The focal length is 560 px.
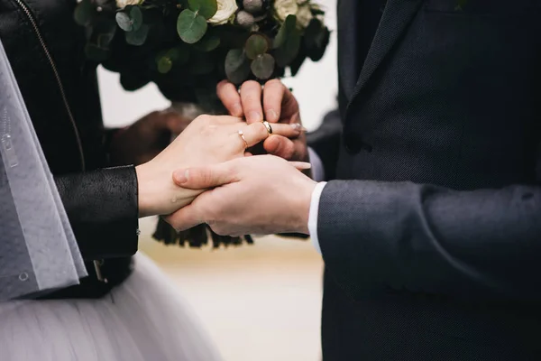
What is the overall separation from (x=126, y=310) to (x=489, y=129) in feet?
2.43

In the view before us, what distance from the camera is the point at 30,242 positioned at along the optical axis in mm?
813

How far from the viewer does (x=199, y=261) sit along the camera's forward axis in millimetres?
3422

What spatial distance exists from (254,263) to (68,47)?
253 cm

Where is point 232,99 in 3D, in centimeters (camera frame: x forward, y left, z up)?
(108, 7, 16)

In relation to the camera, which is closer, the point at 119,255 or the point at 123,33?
the point at 119,255

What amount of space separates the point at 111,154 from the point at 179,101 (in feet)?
0.64

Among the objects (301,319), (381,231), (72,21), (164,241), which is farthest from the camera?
(301,319)

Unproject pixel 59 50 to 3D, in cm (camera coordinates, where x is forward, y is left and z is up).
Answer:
(97, 37, 23)

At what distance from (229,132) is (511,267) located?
51 centimetres

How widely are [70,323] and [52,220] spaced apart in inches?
9.9

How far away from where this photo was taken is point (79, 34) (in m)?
1.06

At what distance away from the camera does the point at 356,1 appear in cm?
108

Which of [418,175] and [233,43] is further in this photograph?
[233,43]

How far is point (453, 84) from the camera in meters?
0.86

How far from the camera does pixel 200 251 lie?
11.2 feet

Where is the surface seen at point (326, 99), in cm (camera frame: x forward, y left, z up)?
(316, -32, 46)

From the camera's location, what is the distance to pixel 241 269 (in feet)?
11.0

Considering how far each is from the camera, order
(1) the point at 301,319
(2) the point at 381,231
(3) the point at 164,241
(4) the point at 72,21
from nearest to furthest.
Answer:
(2) the point at 381,231 → (4) the point at 72,21 → (3) the point at 164,241 → (1) the point at 301,319

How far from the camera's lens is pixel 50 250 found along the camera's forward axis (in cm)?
82

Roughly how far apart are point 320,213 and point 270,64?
39 centimetres

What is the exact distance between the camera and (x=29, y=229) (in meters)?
0.81
